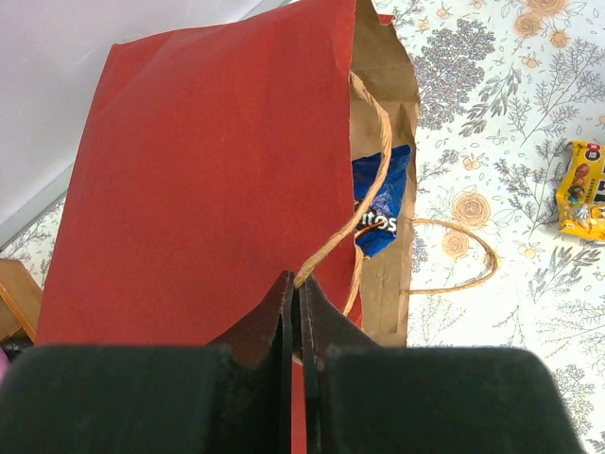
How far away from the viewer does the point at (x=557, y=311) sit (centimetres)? Estimated at 35.6 centimetres.
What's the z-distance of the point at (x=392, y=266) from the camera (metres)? Roughly 0.369 metres from the viewpoint.
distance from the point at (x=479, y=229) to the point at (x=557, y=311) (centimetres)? Around 10.7 centimetres.
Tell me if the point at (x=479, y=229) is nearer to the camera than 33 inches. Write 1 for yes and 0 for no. 1
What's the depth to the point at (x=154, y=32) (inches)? Looks like 15.6 inches.
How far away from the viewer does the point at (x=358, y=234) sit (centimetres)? It's 29.7 centimetres away.
